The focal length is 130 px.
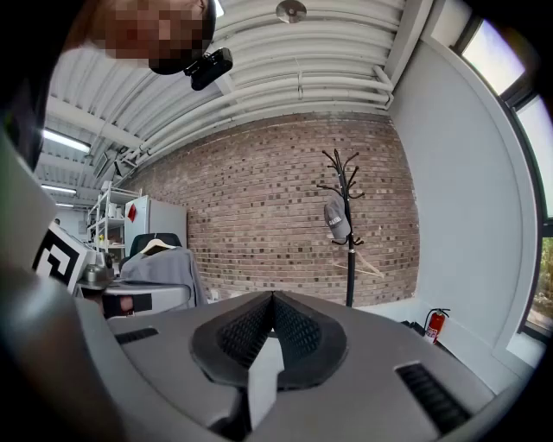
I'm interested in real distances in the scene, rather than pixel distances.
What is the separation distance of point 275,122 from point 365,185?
1.278m

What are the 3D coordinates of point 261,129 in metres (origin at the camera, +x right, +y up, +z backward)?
(-0.174, 1.163, -1.407)

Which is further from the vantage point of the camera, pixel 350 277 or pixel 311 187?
pixel 311 187

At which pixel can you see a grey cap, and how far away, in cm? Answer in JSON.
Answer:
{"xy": [336, 219], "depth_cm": 79.4}

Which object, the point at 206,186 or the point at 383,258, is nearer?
the point at 383,258

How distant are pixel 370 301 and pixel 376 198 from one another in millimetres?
1064

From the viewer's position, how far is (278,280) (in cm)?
126.7

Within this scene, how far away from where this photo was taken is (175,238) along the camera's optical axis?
2.772ft

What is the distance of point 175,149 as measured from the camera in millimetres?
1693

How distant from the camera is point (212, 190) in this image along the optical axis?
1476 mm

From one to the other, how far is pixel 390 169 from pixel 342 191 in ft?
2.823

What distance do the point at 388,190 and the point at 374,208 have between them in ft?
0.906

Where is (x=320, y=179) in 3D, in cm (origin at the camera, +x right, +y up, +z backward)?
(45.0, 45.6, -124.7)

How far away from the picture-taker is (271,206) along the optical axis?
1323mm

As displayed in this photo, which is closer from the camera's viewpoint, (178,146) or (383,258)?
(383,258)

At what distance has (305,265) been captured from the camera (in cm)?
122.7

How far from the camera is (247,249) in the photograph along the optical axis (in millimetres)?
1347

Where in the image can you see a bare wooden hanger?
(363, 266)

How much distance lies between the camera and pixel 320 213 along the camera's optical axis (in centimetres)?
122.9
